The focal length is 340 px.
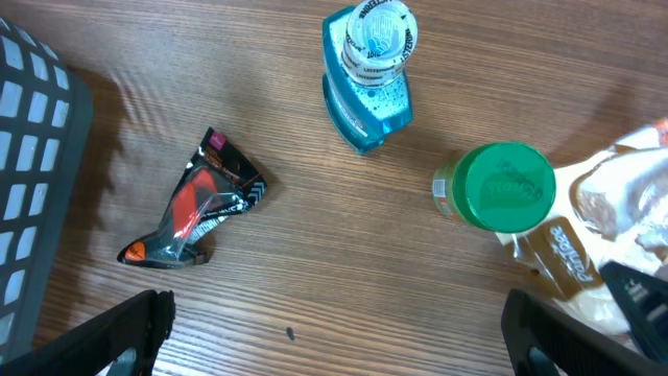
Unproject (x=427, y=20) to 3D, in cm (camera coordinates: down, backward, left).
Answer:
(-16.0, -32.0, -8.8)

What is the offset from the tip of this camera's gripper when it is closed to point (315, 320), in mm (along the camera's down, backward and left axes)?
(91, -224, 17)

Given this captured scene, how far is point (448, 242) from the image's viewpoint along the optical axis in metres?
0.32

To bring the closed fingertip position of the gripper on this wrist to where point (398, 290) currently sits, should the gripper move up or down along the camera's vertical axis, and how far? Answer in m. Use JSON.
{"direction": "down", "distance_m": 0.063}

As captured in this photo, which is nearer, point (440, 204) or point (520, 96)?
point (440, 204)

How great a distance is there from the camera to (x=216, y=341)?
0.32 m

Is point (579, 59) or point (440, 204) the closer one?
point (440, 204)

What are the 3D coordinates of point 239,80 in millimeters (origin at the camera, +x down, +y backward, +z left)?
(-102, -319, 90)

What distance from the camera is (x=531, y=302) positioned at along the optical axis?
0.08m

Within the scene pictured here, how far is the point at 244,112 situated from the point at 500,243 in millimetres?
273

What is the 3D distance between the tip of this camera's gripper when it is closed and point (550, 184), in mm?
211

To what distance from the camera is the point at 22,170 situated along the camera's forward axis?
24.1cm

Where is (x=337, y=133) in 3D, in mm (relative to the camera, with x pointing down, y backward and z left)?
(-52, -320, -3)

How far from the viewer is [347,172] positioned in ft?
1.05

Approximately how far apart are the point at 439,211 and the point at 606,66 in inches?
8.42

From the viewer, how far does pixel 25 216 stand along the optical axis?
25.6 cm

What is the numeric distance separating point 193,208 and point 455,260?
0.798ft

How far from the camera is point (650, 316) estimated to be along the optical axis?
263mm

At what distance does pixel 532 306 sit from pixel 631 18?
388mm

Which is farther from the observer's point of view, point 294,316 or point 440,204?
point 294,316

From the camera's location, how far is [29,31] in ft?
1.04

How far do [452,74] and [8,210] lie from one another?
0.38m

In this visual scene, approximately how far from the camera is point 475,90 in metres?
0.32

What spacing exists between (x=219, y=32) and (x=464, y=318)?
14.06 inches

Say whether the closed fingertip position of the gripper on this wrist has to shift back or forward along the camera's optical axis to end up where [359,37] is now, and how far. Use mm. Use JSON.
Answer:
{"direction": "forward", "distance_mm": 49}
